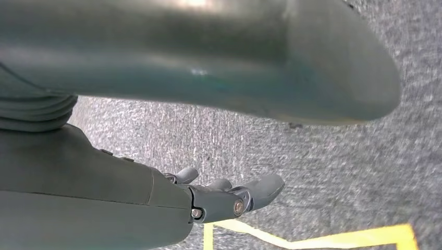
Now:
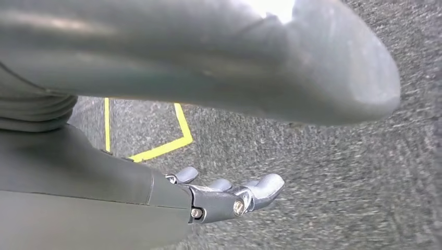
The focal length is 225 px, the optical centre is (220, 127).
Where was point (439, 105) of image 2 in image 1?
[428, 126]
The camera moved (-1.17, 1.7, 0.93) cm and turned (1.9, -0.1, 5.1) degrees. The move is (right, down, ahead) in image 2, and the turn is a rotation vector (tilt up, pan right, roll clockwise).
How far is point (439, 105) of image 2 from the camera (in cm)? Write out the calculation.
Same point in image 1: (428, 126)
Lens distortion: small
Corrected for the turn = (428, 126) rotated by (-1.9, 0.1, -5.1) degrees = (428, 115)
Disparity in x = 428 - 439 = -11 px
Pixels from centre = 428 - 220 = 208 px
Depth = (focal length * move right - pixels from centre * move ahead) / disparity = (225 * (-1.17) - 208 * 0.93) / (-11) = (-263.25 - 193.44) / (-11) = -456.69 / (-11) = 41.5 cm
